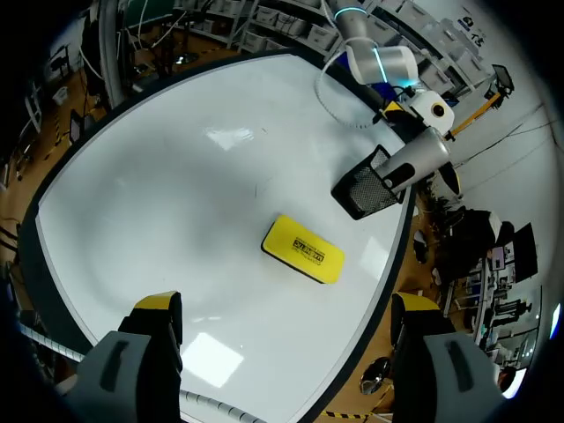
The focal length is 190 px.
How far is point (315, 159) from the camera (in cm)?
32.5
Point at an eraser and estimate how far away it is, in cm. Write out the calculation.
Location: (303, 248)
Opposite edges: (295, 269), (316, 234)
Apparent span = √((316 - 295)² + (269 - 234)²) = 41 px
Actual span ≈ 5.1 cm
Depth = focal length · actual span / apparent span = 190 · 5.1 / 41 = 23.6 cm
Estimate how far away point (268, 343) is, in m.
0.195
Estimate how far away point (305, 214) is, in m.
0.277
